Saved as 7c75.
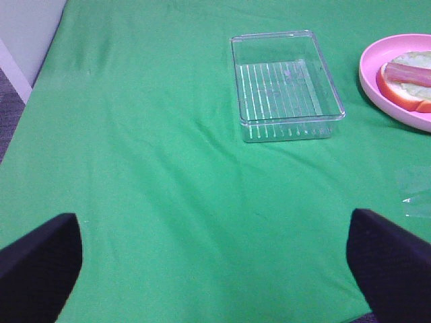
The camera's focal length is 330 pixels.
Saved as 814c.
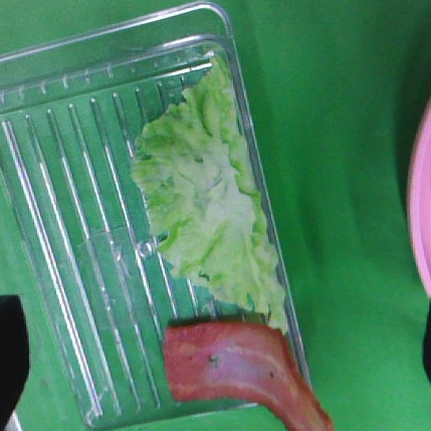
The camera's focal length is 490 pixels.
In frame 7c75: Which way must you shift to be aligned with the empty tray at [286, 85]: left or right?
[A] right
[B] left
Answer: [A]
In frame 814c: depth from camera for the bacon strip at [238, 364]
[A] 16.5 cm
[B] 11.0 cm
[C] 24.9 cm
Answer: [C]
